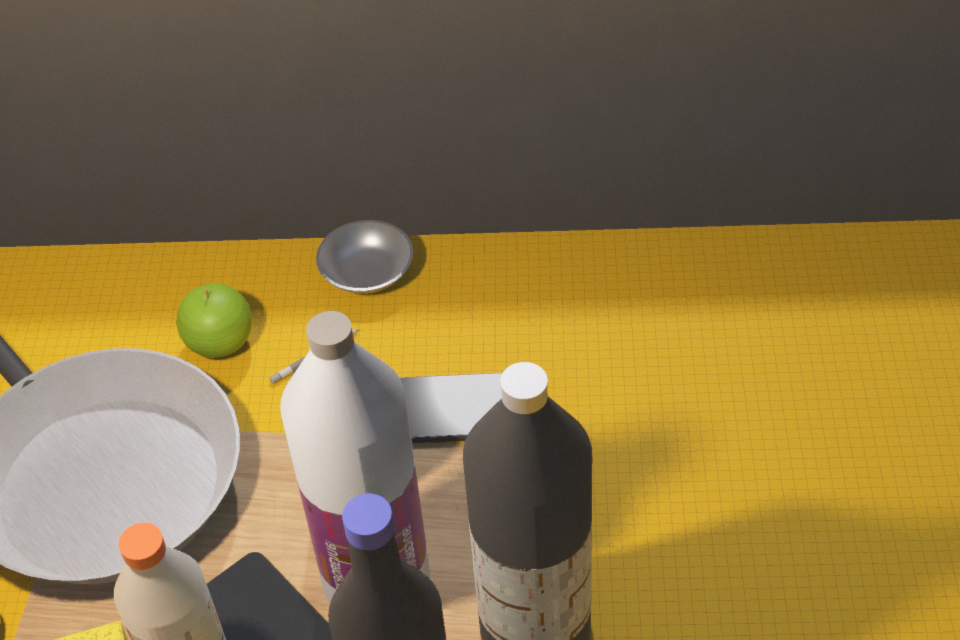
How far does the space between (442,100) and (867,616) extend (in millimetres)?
739

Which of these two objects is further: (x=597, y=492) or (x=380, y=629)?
(x=597, y=492)

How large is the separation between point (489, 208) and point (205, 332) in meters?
0.504

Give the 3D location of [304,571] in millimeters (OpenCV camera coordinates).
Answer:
(-144, 206, 1262)

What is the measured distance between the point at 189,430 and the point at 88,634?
22.9 cm

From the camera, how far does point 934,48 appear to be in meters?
1.603

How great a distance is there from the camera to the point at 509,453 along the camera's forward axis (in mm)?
1002

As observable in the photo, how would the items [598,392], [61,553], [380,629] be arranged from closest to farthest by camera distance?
[380,629] < [61,553] < [598,392]

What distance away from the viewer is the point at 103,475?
1332 mm

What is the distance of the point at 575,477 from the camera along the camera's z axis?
3.346 ft

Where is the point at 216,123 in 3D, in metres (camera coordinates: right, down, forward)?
(-0.290, -0.216, 1.690)

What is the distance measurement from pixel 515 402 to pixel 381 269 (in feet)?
1.711

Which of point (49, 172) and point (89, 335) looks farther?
point (49, 172)

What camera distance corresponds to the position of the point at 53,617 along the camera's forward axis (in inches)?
49.03

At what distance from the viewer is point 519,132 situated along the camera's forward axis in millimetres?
1696

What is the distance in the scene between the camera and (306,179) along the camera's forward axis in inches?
69.02

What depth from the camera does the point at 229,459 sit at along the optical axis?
130.2cm
